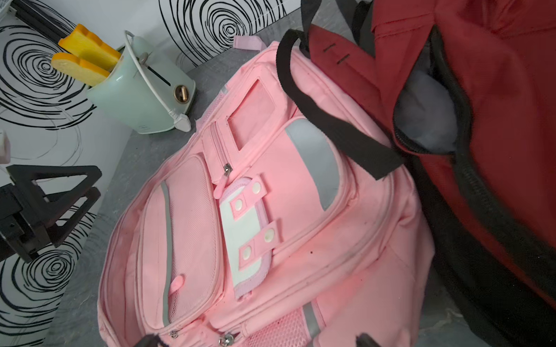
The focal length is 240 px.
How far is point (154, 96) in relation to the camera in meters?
0.458

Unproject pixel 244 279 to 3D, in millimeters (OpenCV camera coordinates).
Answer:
(-32, 92, 218)

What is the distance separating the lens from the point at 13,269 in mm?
480

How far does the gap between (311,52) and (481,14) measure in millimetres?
154

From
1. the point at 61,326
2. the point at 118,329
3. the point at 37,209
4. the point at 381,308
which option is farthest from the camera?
the point at 61,326

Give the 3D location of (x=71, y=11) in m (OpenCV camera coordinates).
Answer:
(-0.522, -0.381, 0.555)

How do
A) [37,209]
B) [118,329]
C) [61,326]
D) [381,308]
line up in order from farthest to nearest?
[61,326] > [118,329] > [37,209] > [381,308]

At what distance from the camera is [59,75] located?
1.934 feet

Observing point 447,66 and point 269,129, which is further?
point 269,129

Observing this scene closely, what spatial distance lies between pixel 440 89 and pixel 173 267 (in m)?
0.323

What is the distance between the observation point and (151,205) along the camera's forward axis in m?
0.368

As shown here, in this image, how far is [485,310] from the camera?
0.174m

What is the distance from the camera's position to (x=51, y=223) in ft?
0.753

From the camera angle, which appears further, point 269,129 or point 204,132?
point 204,132

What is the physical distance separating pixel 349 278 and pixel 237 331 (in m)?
0.110

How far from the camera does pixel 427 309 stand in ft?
0.660

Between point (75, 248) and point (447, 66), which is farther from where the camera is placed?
point (75, 248)

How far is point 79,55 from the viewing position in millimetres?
431

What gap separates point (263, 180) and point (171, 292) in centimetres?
16.9

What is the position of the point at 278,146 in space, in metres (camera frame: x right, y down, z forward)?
(-0.001, -0.027, 0.258)

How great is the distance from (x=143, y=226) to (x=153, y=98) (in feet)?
0.804

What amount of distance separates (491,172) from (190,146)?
1.145 feet

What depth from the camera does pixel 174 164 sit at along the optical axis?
377 mm
